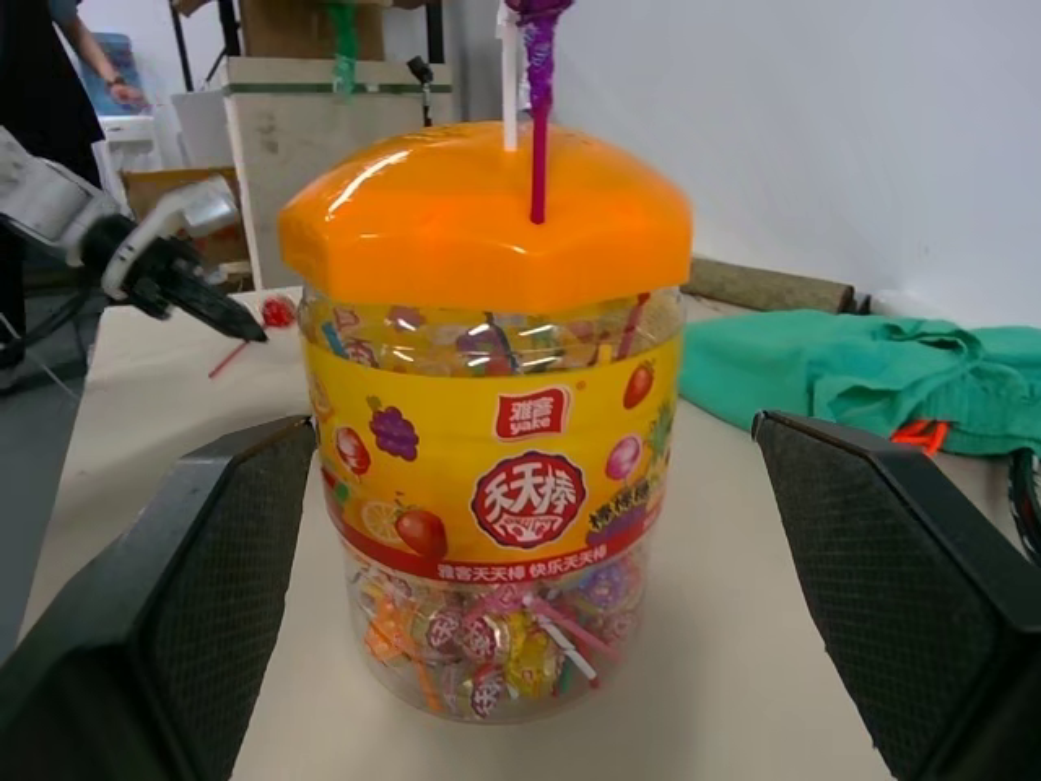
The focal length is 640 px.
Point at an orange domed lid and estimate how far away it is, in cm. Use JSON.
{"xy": [417, 223], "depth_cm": 16.6}
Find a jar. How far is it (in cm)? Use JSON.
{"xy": [493, 353], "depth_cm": 17.5}
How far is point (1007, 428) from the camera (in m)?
0.41
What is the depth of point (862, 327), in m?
0.50
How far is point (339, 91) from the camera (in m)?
1.22
